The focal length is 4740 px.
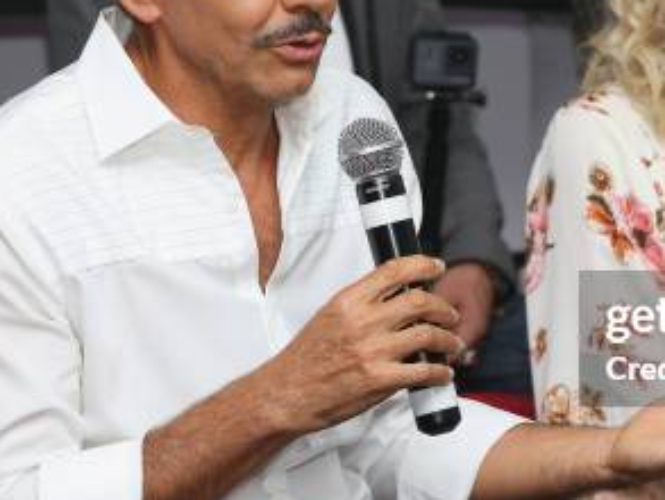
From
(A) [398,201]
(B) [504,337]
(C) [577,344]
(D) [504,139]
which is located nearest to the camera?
(A) [398,201]

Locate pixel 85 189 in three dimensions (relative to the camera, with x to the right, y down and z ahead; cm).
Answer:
(-23, -6, 449)

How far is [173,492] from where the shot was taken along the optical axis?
429 centimetres

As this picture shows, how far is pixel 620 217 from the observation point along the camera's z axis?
537 centimetres

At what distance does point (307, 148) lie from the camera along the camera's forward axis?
4.82 m

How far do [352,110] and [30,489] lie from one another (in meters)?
0.88

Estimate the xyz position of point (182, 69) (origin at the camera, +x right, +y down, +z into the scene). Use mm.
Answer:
(-149, -179, 4708)

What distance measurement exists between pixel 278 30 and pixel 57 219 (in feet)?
1.03

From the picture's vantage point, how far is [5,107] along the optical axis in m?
4.59

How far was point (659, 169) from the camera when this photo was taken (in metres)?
5.51

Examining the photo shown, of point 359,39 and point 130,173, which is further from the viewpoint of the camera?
point 359,39

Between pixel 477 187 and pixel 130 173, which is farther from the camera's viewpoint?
pixel 477 187

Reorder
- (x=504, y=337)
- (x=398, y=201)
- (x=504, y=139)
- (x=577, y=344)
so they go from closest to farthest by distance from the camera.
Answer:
(x=398, y=201)
(x=577, y=344)
(x=504, y=337)
(x=504, y=139)

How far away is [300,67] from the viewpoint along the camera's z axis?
4611 millimetres

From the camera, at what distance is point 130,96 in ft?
15.0

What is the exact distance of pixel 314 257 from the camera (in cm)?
479

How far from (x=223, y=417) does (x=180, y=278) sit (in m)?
0.26

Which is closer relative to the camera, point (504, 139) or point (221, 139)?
point (221, 139)

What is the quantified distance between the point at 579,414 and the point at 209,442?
101cm

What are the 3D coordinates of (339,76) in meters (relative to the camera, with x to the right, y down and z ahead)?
(0.01, -0.18, 5.04)

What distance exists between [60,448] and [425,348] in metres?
0.40

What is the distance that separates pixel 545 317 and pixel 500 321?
1.23 meters

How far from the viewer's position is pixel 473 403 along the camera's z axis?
4.94m
